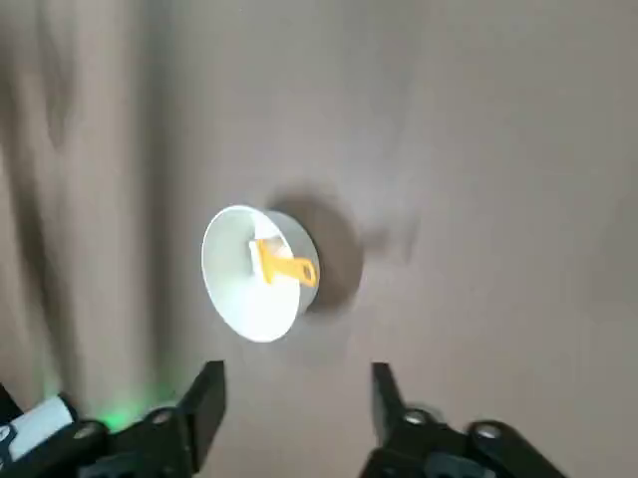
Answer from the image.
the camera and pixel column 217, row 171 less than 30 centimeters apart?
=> no
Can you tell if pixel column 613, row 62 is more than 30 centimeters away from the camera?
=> no
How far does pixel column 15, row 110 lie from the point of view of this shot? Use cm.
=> 67.2 centimeters
